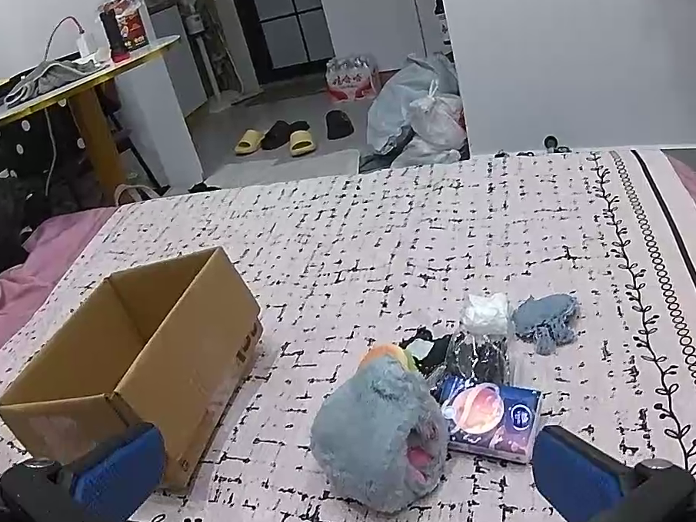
Operator: Can I get the width of the blue plush toy in mm?
Robot: Best guess: 86 mm.
Operator: What is the direct line distance between the blue-grey cloth at pixel column 547, row 320 and the tissue pack at pixel column 491, row 414 in mm?
Robot: About 129 mm.
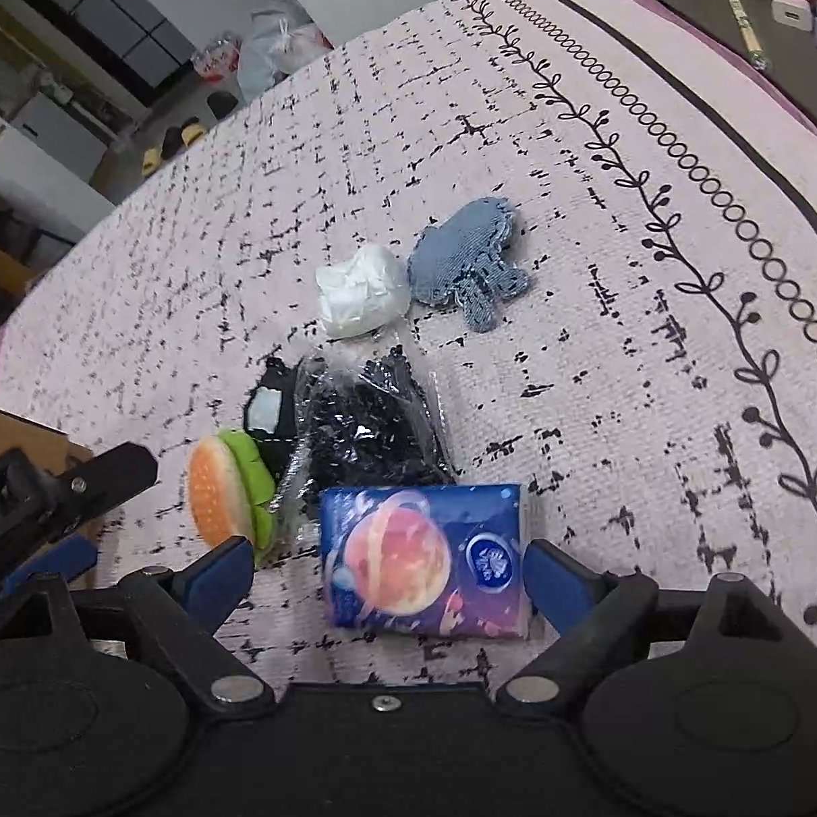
Operator: Can I get the width of the white wad in mm?
Robot: Best guess: 44 mm.
Operator: What is the direct line distance between the blue tissue pack at pixel column 419, row 565 and the white wad at pixel column 362, row 291 in mm?
Robot: About 122 mm.
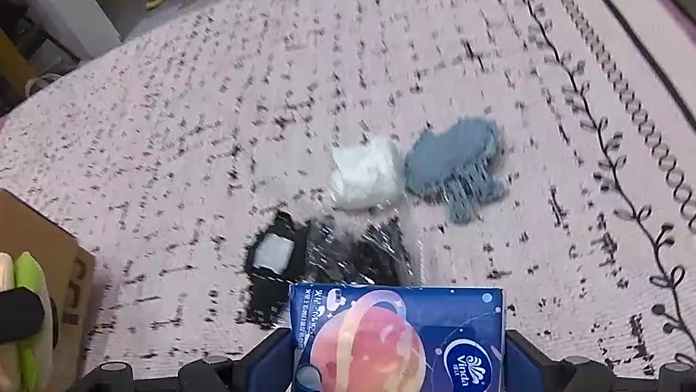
Operator: What is the direct line distance between the white wad at pixel column 364, row 176 and the blue tissue pack at pixel column 396, row 364 in mm?
Robot: About 152 mm.
